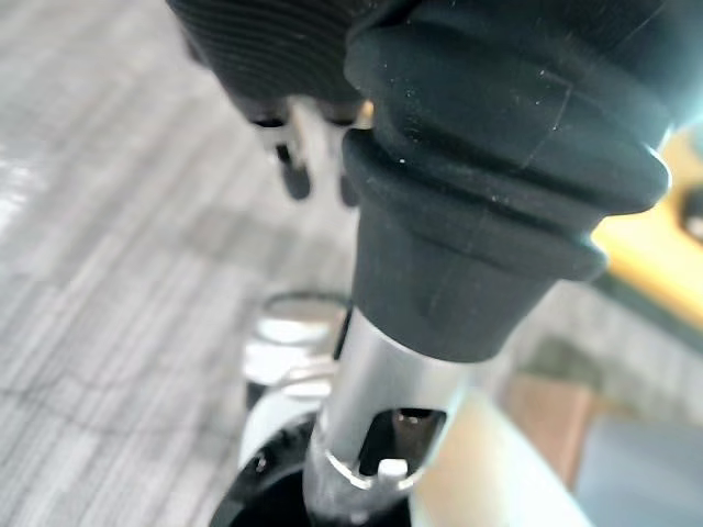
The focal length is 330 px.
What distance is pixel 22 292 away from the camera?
485 mm

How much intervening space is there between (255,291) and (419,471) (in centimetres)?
51.2

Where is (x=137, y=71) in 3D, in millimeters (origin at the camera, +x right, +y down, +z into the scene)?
(-398, -361, 592)

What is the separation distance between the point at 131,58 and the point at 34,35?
15.8 centimetres

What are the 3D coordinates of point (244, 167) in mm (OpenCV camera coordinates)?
(-215, -196, 610)

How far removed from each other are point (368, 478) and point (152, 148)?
655mm

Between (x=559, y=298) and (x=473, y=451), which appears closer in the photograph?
(x=473, y=451)

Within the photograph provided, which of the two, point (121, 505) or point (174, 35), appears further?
point (174, 35)

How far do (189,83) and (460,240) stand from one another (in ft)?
2.396

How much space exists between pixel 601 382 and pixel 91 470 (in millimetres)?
970

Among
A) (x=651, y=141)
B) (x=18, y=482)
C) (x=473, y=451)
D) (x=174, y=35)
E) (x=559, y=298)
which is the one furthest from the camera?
(x=559, y=298)

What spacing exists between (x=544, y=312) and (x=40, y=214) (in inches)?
37.40

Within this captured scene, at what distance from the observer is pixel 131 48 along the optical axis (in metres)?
0.596

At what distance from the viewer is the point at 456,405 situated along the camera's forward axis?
95mm

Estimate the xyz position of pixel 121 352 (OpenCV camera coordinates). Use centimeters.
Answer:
(-36.4, 11.9, 50.5)

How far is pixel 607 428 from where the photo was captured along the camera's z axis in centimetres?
48.7

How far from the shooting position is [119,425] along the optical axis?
0.488 metres

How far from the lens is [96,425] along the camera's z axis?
18.92 inches

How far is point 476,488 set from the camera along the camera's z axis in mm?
117

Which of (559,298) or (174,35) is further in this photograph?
(559,298)

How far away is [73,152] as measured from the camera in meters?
0.540

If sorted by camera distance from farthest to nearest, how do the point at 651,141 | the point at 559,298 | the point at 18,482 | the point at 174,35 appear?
the point at 559,298 → the point at 174,35 → the point at 18,482 → the point at 651,141

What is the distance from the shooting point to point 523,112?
52 millimetres
